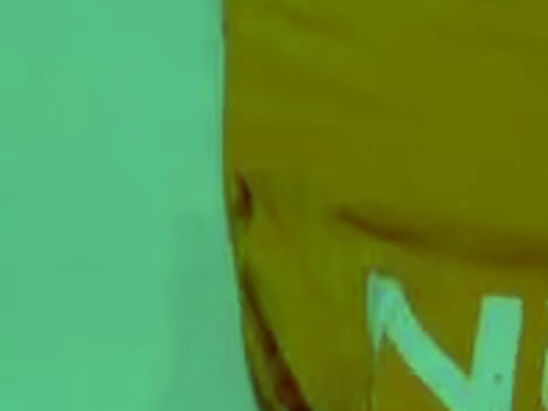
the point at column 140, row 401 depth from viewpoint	10.5 in.
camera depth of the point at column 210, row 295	11.8 in.
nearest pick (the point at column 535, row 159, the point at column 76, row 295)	The point at column 76, row 295.
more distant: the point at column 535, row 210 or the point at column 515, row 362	The point at column 535, row 210.
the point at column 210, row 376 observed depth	10.9 in.
